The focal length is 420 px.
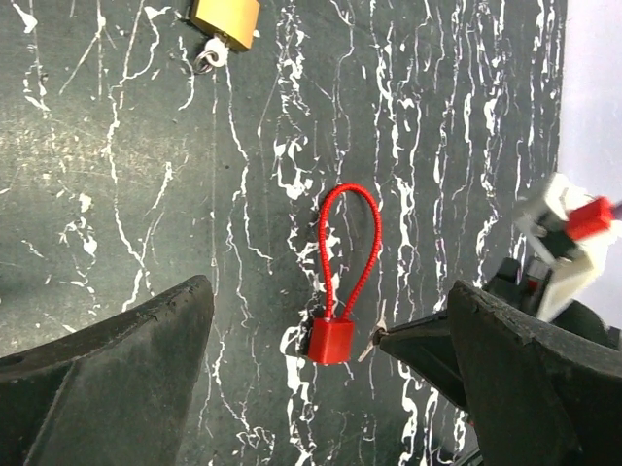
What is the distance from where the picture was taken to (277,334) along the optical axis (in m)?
0.298

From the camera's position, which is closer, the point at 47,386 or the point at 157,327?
the point at 47,386

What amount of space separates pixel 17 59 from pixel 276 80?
14.2 centimetres

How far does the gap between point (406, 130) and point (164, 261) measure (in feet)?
0.798

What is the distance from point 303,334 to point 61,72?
219mm

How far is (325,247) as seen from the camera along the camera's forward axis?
31.0cm

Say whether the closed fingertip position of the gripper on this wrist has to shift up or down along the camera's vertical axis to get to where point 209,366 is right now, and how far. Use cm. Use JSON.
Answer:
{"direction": "down", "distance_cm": 6.4}

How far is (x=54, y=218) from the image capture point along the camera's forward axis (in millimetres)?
206

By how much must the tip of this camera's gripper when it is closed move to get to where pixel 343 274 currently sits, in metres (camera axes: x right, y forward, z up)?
(0.020, 0.189, -0.014)

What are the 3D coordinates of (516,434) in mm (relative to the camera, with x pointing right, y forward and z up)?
(46, 90, -45)

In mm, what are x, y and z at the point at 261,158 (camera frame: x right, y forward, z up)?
(-32, 280, 49)

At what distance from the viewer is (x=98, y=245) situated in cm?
21.9

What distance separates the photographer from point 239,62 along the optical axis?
10.39 inches

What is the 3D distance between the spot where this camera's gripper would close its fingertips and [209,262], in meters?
0.130

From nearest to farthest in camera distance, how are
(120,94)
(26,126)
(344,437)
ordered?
(26,126), (120,94), (344,437)

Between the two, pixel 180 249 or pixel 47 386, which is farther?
pixel 180 249

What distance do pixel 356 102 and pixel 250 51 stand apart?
10.0cm

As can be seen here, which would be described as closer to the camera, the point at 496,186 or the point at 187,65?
the point at 187,65

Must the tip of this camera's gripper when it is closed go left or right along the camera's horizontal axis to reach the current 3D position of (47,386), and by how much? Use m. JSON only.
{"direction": "left", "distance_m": 0.047}

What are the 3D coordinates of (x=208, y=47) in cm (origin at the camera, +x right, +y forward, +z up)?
(-5.7, 24.0, 10.5)

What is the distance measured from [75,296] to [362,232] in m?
0.213

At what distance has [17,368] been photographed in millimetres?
72

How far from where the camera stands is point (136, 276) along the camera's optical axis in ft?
0.763

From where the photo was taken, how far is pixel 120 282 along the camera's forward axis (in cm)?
22.7

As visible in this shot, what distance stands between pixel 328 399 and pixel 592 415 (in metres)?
0.296

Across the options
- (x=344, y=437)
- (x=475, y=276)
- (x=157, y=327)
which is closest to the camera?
(x=157, y=327)

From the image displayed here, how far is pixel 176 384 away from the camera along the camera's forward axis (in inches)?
4.64
